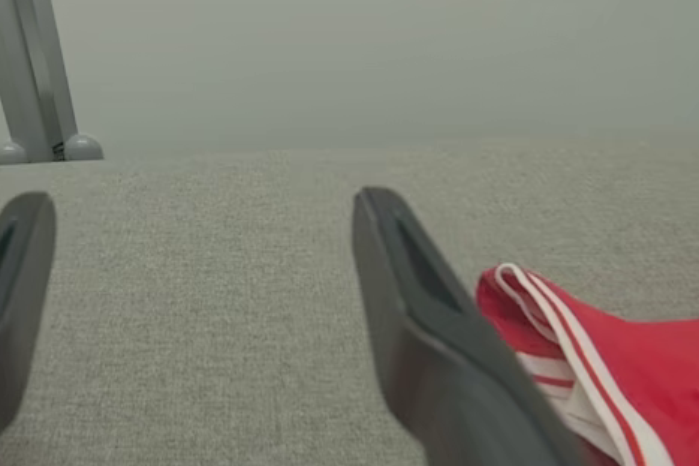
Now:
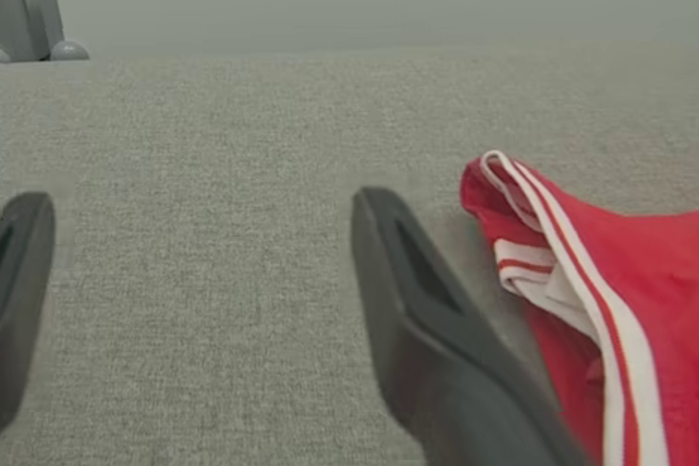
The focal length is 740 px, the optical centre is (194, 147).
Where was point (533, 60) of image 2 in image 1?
[541, 156]
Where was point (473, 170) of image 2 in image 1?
[487, 279]
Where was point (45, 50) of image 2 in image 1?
[58, 141]
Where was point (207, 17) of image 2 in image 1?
[217, 109]
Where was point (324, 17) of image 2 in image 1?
[332, 107]
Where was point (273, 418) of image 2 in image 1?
out of view
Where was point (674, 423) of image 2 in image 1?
out of view
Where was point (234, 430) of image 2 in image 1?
out of view
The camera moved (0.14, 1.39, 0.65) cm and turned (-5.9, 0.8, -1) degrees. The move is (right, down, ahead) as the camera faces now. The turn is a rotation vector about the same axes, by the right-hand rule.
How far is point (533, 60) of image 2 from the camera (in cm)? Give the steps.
Match in image 1: (541, 156)
Lens distortion: small
With the camera's turn undone = (541, 156) rotated by (5.9, -0.8, 1) degrees = (530, 86)
Parallax in y = 86 - 60 = 26 px
Pixels from centre = 86 - 147 = -61 px
Depth = (focal length * move down - pixels from centre * move ahead) / parallax = (740 * 1.39 - (-61) * 0.65) / 26 = (1028.6 - (-39.65)) / 26 = 1068.25 / 26 = 41.1 cm
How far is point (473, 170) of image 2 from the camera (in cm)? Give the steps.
Match in image 1: (487, 279)
Lens distortion: small
With the camera's turn undone = (487, 279) rotated by (5.9, -0.8, 1) degrees = (470, 206)
Parallax in y = 206 - 170 = 36 px
Pixels from centre = 206 - 147 = 59 px
Depth = (focal length * move down - pixels from centre * move ahead) / parallax = (740 * 1.39 - 59 * 0.65) / 36 = (1028.6 - 38.35) / 36 = 990.25 / 36 = 27.5 cm
